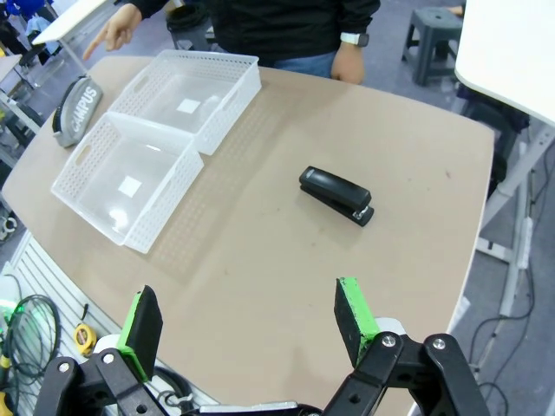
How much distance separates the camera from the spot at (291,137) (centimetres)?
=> 54.7 cm
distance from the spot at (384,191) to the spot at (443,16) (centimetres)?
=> 158.9 cm
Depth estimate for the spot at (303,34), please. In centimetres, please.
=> 60.3 cm
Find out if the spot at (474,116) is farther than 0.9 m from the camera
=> yes
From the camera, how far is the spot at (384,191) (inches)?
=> 18.3 in
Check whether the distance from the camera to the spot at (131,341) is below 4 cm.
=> no
